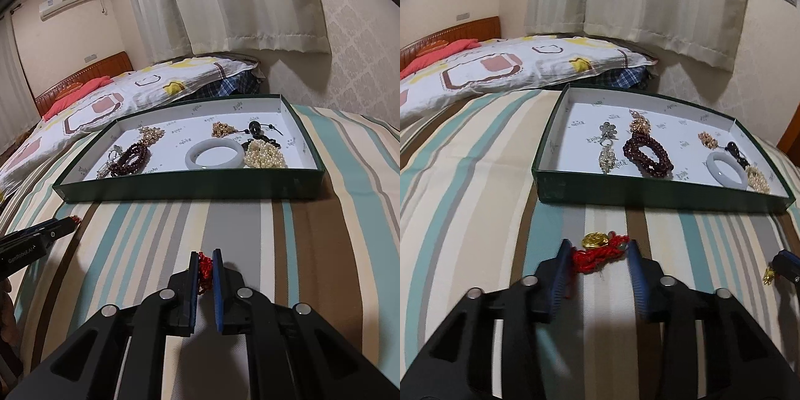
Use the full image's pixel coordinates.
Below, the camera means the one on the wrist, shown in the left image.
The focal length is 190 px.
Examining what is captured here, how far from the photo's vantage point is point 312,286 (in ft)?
0.34

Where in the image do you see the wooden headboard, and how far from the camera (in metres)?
(86, 71), 1.724 metres

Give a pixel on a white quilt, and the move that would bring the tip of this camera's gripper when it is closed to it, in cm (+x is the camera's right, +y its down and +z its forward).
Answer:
[112,98], offset (-37.1, -47.3, 51.7)

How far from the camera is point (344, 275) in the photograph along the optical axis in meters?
0.10

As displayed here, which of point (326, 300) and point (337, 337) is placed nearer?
point (337, 337)

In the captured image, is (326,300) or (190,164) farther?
(190,164)

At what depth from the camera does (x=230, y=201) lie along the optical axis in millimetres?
171

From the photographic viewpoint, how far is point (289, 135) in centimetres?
23.0

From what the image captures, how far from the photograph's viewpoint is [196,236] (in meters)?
0.15

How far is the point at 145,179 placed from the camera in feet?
0.56

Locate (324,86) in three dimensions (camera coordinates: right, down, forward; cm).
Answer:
(51.1, -48.1, 54.9)

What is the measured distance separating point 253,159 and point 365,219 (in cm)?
13.0

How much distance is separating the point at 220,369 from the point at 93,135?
0.60 m

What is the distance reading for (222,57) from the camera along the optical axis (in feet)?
2.67

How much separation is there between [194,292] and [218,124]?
0.24 metres

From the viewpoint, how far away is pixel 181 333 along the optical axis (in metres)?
0.06

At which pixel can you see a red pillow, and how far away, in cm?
(81, 92), 151.6 cm

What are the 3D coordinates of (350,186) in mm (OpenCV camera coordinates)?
(157, -17, 150)

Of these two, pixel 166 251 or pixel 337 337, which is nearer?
pixel 337 337

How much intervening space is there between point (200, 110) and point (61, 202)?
0.934 ft

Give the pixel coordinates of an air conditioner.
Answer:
(56, 9)
